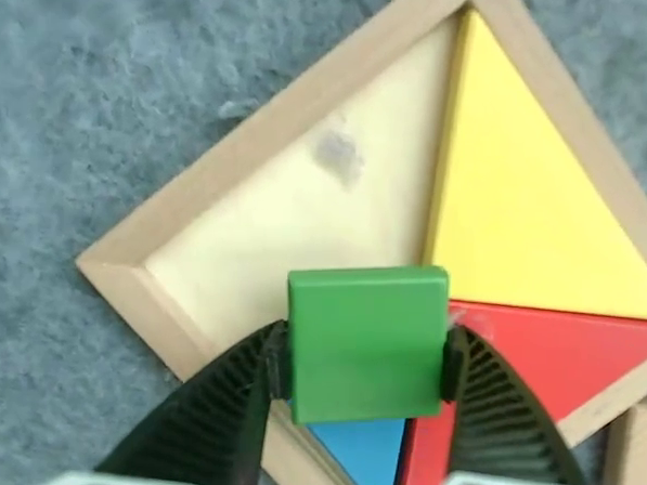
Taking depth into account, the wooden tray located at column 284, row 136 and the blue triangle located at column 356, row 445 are 8 cm apart.
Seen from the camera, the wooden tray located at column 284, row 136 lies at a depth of 11 cm.
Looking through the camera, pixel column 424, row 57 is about 12 cm away.
